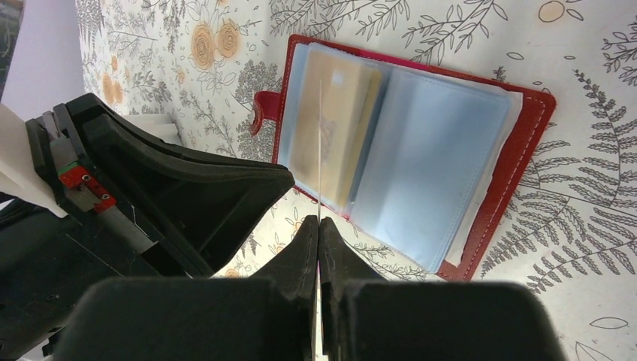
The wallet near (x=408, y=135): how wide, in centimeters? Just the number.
10
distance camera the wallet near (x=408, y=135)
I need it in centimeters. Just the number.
17
